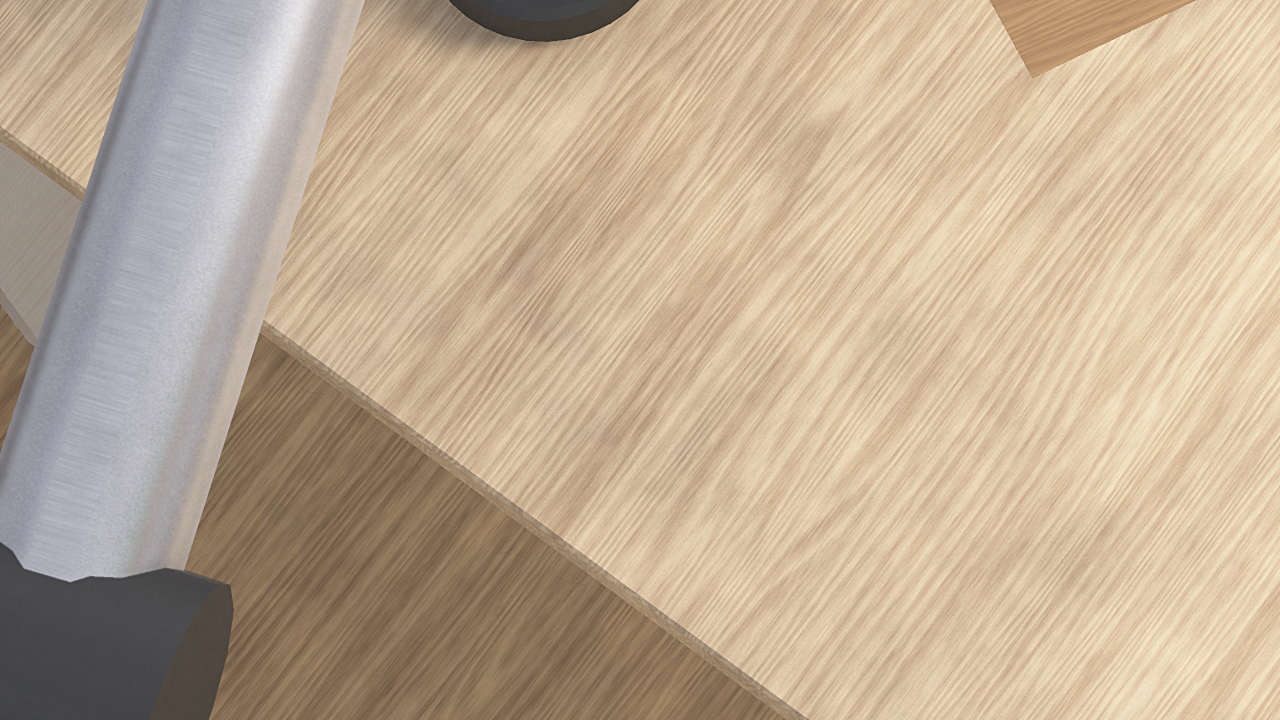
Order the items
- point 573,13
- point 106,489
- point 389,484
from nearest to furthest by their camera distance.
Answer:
point 106,489 → point 573,13 → point 389,484

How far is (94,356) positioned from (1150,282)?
0.63 m

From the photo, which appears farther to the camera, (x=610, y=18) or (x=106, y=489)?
(x=610, y=18)

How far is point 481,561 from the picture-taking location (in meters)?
2.26

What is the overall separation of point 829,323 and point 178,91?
1.774 feet

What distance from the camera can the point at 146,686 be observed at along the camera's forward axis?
3.690ft

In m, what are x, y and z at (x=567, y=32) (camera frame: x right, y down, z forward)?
(-0.033, -0.147, 1.673)

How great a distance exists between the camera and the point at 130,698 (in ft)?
3.69

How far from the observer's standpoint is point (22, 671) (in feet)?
3.70

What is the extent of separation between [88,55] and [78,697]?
2.040 ft

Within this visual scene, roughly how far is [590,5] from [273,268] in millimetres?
501

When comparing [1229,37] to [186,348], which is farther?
[1229,37]

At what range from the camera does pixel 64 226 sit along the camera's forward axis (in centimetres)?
217.4

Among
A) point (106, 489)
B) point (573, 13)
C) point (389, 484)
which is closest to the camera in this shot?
point (106, 489)

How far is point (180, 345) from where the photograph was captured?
1154mm

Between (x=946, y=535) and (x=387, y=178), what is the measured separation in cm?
29.7

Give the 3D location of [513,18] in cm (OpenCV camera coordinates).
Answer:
(-5.6, -15.2, 165.7)

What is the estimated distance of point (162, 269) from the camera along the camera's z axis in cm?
115.3

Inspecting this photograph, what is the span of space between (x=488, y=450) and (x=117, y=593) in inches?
19.95

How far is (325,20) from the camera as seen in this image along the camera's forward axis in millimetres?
1176

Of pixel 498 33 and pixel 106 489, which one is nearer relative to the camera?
pixel 106 489

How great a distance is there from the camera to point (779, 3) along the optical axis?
168.6 centimetres

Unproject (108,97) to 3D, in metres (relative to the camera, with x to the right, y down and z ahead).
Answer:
(-0.240, -0.119, 1.687)
